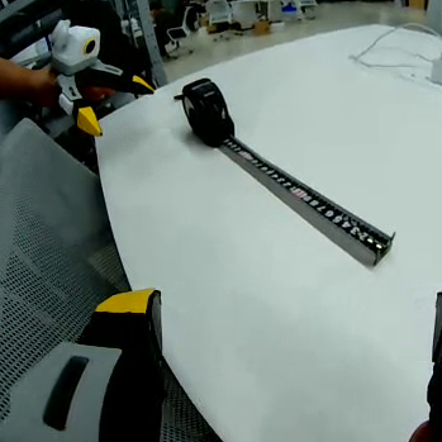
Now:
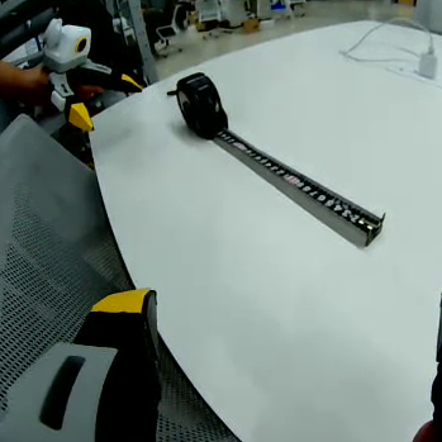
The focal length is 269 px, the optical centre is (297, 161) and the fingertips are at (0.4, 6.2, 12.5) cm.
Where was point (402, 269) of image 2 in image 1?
[410, 289]
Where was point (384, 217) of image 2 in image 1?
[394, 236]
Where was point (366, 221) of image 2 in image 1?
[375, 239]
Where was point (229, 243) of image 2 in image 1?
[233, 257]
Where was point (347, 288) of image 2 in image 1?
[353, 308]
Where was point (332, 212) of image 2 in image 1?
[340, 228]
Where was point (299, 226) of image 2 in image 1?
[305, 240]
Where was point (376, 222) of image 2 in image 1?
[386, 240]
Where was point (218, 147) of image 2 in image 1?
[224, 155]
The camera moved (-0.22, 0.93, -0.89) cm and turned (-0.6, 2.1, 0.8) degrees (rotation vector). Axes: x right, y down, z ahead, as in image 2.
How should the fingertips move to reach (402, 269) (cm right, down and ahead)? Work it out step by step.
In image 1: (410, 289)
Lens distortion: too large to triangulate
Depth by eye ≈ 19.2 cm
Right of the camera ≈ 8.4 cm
Down from the camera ≈ 8.6 cm
From the fingertips = (right, down, depth) - fingertips = (8.4, 8.6, 19.2) - (0.4, 6.2, 12.5) = (8.0, 2.4, 6.7) cm
If I closed now, would that point be between the fingertips? no
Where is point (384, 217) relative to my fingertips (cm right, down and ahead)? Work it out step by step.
In image 1: (394, 236)
Lens distortion: too large to triangulate
Depth by eye ≈ 21.6 cm
Right of the camera ≈ 7.3 cm
Down from the camera ≈ 4.7 cm
From the fingertips = (right, down, depth) - fingertips = (7.3, 4.7, 21.6) - (0.4, 6.2, 12.5) = (6.9, -1.5, 9.1) cm
If I closed now, would that point be between the fingertips? no
